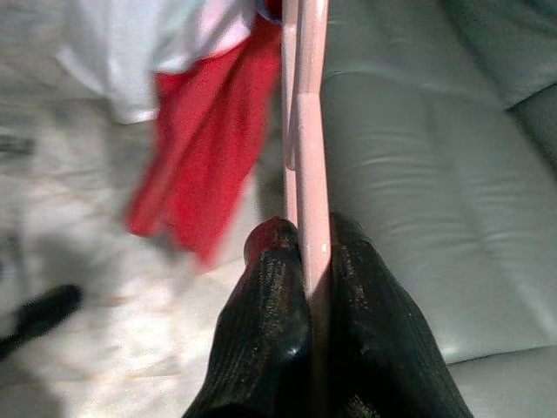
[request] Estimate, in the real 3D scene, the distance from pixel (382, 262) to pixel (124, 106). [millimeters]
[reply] About 1030 millimetres.
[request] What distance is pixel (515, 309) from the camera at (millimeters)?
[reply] About 521 millimetres.
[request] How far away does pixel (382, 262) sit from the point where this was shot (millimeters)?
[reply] About 71 millimetres.
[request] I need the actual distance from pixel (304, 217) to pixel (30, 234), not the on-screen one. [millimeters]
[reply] About 922 millimetres.
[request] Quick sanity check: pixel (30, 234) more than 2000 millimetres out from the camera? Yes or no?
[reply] No.
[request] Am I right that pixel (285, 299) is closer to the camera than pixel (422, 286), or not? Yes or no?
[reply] Yes.
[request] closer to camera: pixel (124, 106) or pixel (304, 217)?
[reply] Pixel (304, 217).
